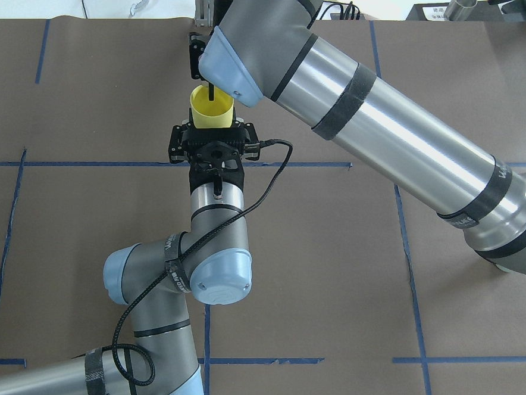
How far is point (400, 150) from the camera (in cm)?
39.9
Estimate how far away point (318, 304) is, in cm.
79.4
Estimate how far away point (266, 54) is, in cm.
39.2
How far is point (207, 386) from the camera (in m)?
0.74
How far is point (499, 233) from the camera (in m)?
0.41
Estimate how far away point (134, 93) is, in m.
0.97
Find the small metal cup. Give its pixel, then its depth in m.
(457, 10), 1.077 m
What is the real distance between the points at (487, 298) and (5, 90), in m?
1.12
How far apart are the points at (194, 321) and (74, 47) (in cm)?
70.9
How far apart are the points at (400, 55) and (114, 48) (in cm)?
69.1
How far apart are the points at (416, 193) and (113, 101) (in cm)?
72.2
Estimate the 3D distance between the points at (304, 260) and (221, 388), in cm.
28.6
